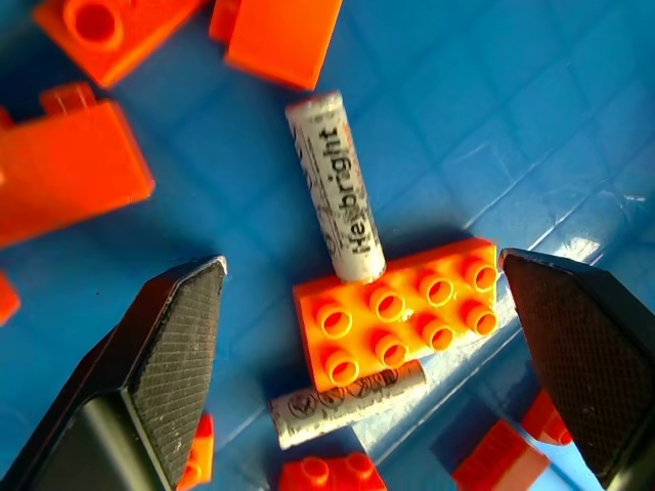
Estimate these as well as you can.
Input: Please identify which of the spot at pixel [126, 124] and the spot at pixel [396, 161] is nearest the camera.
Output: The spot at pixel [126, 124]
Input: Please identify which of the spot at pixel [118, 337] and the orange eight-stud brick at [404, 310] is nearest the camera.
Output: The spot at pixel [118, 337]
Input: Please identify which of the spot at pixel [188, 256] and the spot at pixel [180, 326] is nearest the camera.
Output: The spot at pixel [180, 326]
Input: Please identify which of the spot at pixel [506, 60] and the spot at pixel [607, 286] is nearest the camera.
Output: The spot at pixel [607, 286]
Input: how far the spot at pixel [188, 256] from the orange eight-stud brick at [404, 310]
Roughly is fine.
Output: Approximately 6 centimeters
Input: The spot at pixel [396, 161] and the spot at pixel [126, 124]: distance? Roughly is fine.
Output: Approximately 7 centimeters
